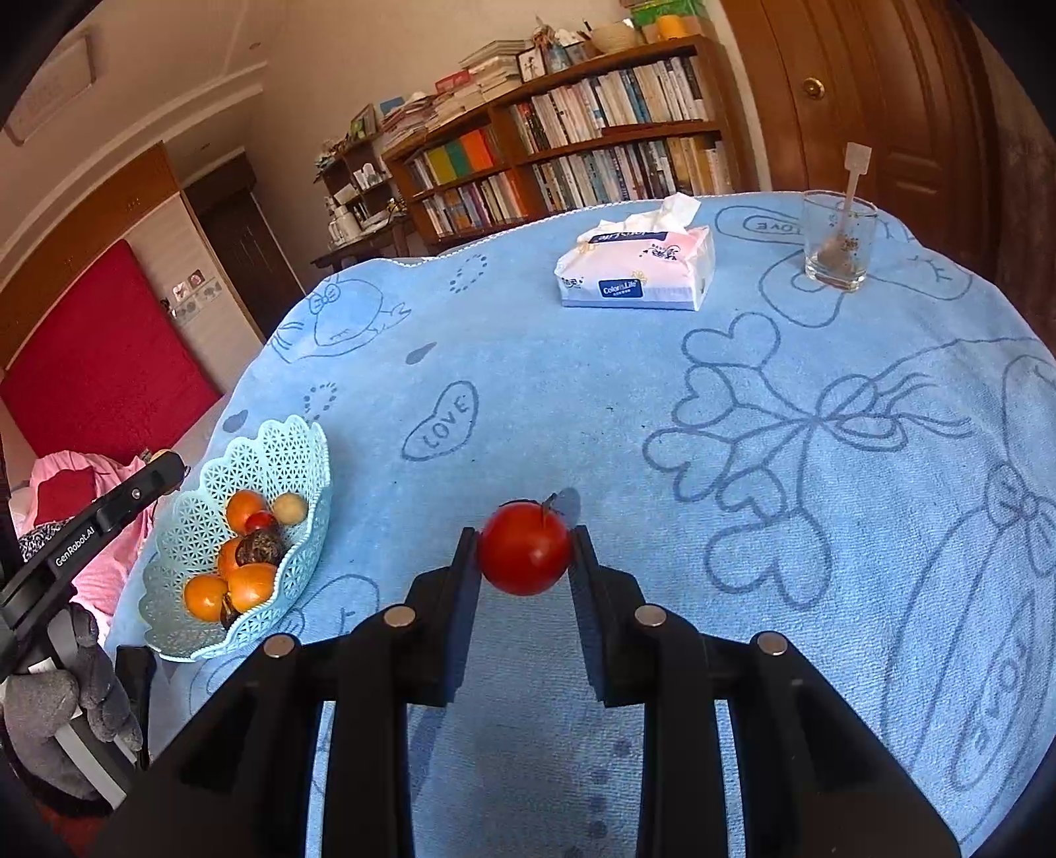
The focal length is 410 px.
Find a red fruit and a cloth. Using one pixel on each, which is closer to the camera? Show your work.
Red fruit: pixel (525, 556), depth ≈ 10.8 cm
Cloth: pixel (792, 527), depth ≈ 15.6 cm
Compare the depths: 10.8 < 15.6
Closer to the camera: red fruit
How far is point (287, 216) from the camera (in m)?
3.683
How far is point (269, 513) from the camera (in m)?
0.268
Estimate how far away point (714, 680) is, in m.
0.063
